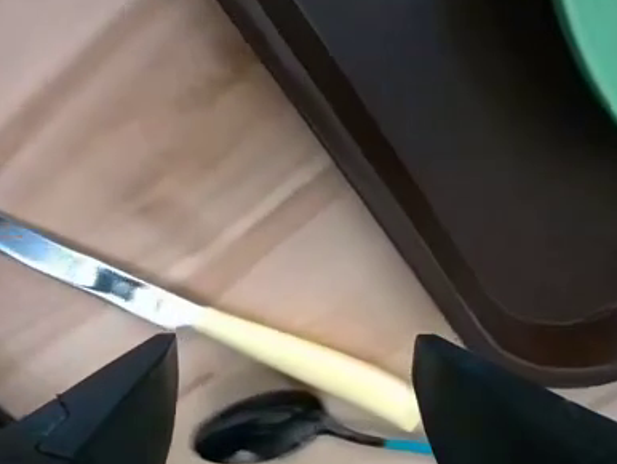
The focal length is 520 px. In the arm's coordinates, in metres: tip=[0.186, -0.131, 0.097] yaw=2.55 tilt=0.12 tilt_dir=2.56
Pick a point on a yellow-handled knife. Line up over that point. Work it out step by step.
Yellow-handled knife: at (342, 376)
Where the gripper would land: (250, 231)
Gap right in the image ≈ 0.041 m
Gap up in the image ≈ -0.068 m
Image right, in the arm's axes = (cos(yaw), sin(yaw)) = (cos(2.55), sin(2.55)) = (-0.830, 0.558)
Image up, in the arm's axes = (-sin(yaw), cos(yaw)) = (-0.558, -0.830)
Move = gap right × image right + gap up × image up = 0.041 × (-0.830, 0.558) + (-0.068) × (-0.558, -0.830) = (0.004, 0.079) m
New position = tip + move = (0.186, -0.131) + (0.004, 0.079) = (0.190, -0.052) m
Length of the move = √(0.004² + 0.079²) = 0.079 m
Lined up before moving (within 0.02 m)? 0.079 ≥ 0.02, so no
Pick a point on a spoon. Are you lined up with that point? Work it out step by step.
Spoon: at (269, 426)
Where the gripper would land: (250, 231)
Gap right in the image ≈ 0.007 m
Gap up in the image ≈ -0.089 m
Image right, in the arm's axes = (cos(yaw), sin(yaw)) = (cos(2.55), sin(2.55)) = (-0.830, 0.558)
Image up, in the arm's axes = (-sin(yaw), cos(yaw)) = (-0.558, -0.830)
Move = gap right × image right + gap up × image up = 0.007 × (-0.830, 0.558) + (-0.089) × (-0.558, -0.830) = (0.044, 0.078) m
New position = tip + move = (0.186, -0.131) + (0.044, 0.078) = (0.230, -0.053) m
Length of the move = √(0.044² + 0.078²) = 0.090 m
Lined up (within 0.02 m)? 0.090 ≥ 0.02, so no
